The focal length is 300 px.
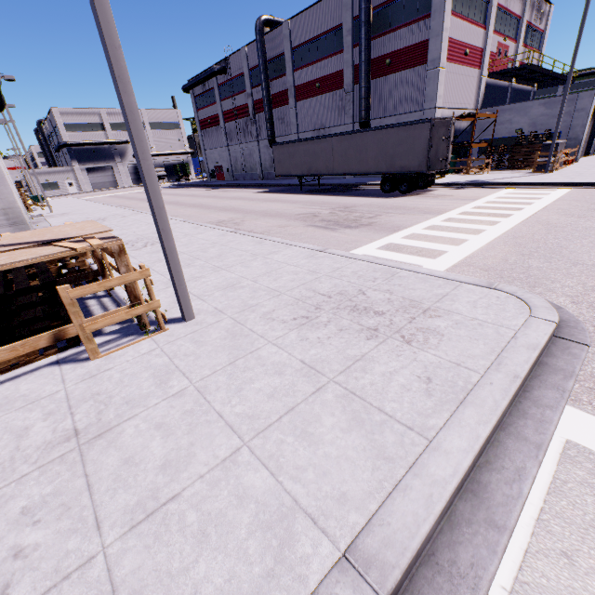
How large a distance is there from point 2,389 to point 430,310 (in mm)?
6397

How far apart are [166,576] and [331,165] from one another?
2418 cm

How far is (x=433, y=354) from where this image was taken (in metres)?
3.90

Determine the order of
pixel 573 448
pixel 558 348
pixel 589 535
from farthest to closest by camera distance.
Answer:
pixel 558 348, pixel 573 448, pixel 589 535

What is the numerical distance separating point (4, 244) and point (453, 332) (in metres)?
7.11

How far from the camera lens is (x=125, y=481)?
2693 millimetres

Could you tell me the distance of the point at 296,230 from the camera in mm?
12469

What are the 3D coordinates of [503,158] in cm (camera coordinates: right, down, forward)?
(1854, -1251, 2678)

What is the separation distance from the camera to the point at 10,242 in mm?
4875

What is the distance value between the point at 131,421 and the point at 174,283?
2.39 metres

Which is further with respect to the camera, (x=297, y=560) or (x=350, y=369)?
(x=350, y=369)

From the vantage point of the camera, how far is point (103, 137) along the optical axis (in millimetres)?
61938

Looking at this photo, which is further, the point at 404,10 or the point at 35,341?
the point at 404,10

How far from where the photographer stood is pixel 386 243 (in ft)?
31.4

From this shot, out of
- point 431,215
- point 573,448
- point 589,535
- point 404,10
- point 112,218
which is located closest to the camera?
point 589,535

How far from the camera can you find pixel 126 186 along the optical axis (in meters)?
66.0

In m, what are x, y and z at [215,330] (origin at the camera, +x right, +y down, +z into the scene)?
(-1.38, 0.55, 4.99)

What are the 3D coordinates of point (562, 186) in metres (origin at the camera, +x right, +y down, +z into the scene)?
(14.02, -5.87, 15.71)

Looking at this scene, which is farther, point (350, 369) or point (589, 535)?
point (350, 369)

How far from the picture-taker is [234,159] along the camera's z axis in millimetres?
45375

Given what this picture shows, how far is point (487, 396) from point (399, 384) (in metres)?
0.89

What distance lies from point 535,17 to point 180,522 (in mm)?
49468

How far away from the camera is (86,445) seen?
3086 millimetres
